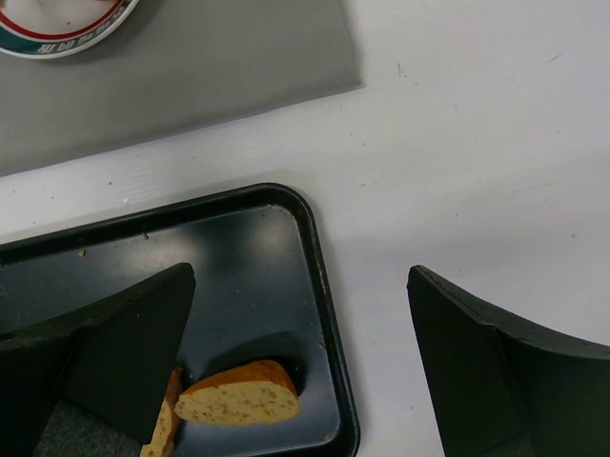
From the camera's viewpoint, the closer of the spot at (138, 387) and the spot at (336, 76) is the spot at (138, 387).
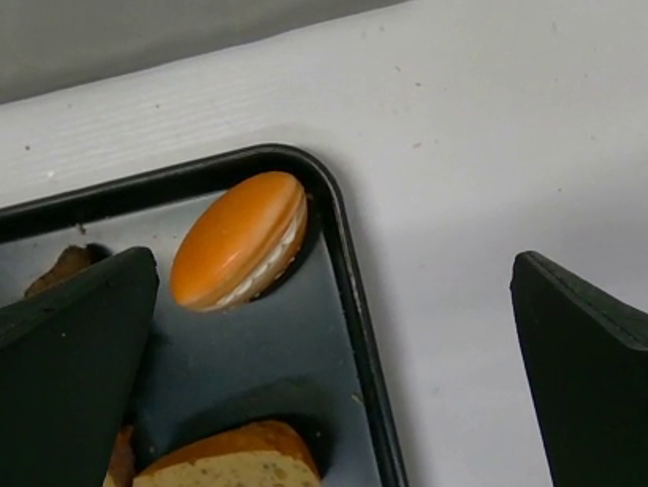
From the camera's viewpoint, the closer of the spot at (580, 433) and the spot at (102, 153) is the spot at (580, 433).
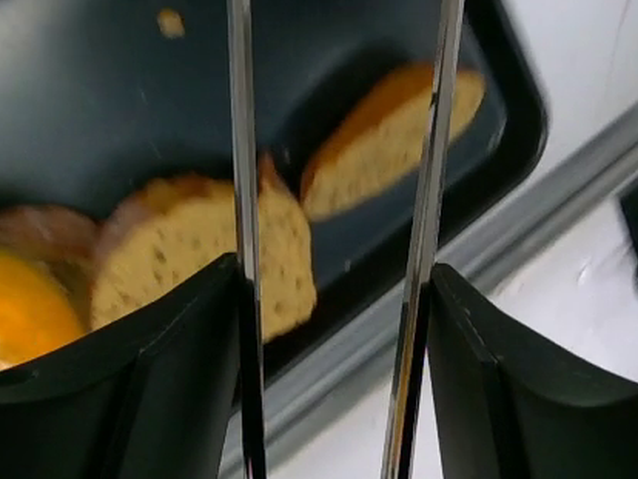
From the camera's viewpoint, the closer of the spot at (503, 287) and the spot at (119, 185) is the spot at (119, 185).
